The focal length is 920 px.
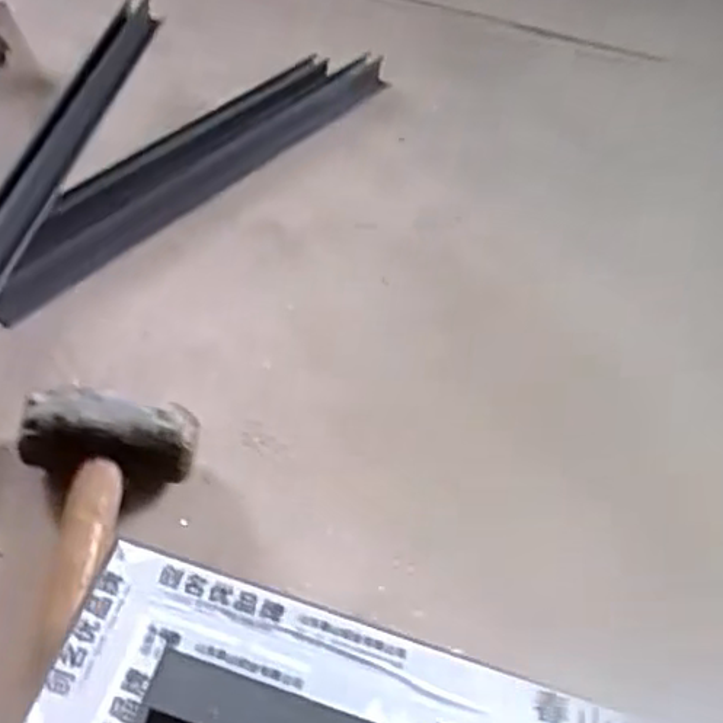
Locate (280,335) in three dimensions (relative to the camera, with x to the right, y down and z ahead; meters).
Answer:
(-0.056, -0.018, 0.628)

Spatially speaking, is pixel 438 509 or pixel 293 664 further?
pixel 438 509

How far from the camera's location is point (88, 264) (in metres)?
0.656

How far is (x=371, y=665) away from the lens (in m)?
0.408

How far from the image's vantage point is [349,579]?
0.518 m

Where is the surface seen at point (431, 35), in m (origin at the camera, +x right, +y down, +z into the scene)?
(0.072, -0.344, 0.985)

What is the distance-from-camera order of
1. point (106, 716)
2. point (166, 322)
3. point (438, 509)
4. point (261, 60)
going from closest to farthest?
point (106, 716) → point (438, 509) → point (166, 322) → point (261, 60)

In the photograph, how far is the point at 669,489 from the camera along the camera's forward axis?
1.824ft

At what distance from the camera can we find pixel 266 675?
0.398 meters

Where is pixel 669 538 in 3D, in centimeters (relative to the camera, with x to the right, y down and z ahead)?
(17.6, 10.2, 54.6)

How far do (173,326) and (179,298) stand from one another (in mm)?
26

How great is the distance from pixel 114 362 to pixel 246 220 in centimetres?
16.6

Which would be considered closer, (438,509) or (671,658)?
(671,658)

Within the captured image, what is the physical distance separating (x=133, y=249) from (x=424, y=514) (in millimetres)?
296

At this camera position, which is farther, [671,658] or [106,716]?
[671,658]

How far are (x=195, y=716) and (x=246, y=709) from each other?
22 mm

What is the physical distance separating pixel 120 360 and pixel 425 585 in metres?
0.250

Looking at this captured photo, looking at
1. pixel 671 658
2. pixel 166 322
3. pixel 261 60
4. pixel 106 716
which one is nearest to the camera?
pixel 106 716

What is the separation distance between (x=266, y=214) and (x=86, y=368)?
0.633 ft

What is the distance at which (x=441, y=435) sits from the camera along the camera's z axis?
0.587 m

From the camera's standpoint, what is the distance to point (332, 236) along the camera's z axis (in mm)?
684

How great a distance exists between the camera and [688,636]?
1.682ft

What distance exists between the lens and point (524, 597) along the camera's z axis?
0.525 m
